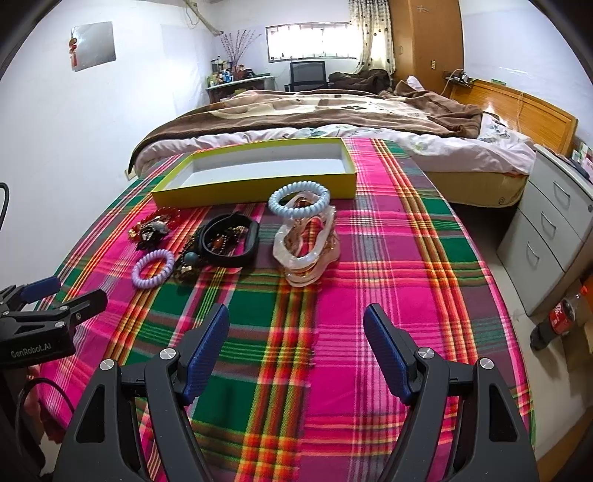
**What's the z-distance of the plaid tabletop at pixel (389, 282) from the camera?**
I'd estimate 17.4 centimeters.

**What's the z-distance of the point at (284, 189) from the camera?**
I'd estimate 21.5 centimeters.

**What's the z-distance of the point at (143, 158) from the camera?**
I'd estimate 76.0 centimeters.

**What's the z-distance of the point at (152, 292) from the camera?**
I'd estimate 18.5 centimeters.

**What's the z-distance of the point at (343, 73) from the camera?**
I'd estimate 191.4 centimeters.

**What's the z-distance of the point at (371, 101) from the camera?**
I'd estimate 131.0 centimeters.

